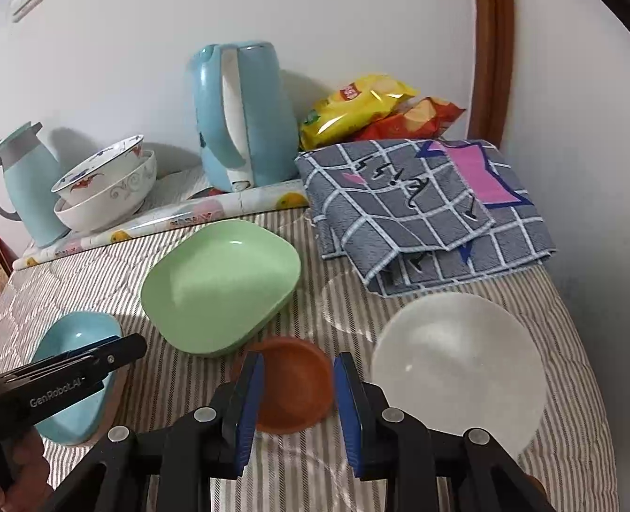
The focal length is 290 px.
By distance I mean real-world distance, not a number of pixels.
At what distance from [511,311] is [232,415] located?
0.899 feet

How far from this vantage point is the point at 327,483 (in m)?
0.151

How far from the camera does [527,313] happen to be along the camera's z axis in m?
0.231

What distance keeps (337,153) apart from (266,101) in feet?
0.376

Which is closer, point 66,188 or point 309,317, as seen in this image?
point 309,317

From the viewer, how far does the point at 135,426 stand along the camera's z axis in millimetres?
179

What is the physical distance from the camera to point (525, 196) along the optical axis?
0.914 ft

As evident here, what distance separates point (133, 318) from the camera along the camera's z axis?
259 mm

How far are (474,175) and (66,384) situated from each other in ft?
1.302

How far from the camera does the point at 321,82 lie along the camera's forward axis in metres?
0.426

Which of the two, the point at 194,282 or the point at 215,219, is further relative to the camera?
the point at 215,219

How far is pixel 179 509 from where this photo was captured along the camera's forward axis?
35 millimetres

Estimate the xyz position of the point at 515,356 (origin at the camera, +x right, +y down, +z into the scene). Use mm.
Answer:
(142, 65, 157)

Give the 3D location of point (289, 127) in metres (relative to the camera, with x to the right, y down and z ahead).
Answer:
(-0.032, -0.175, 0.364)

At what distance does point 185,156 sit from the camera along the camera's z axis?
1.580 feet

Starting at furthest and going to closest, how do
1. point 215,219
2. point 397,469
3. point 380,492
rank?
point 215,219 → point 380,492 → point 397,469

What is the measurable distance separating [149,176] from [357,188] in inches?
12.17

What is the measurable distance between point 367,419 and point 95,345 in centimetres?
20.3

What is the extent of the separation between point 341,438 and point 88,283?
366mm

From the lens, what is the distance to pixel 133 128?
417 millimetres

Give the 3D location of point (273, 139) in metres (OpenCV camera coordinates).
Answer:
(-0.051, -0.151, 0.350)

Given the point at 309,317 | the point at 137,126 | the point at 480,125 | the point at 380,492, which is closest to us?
the point at 380,492
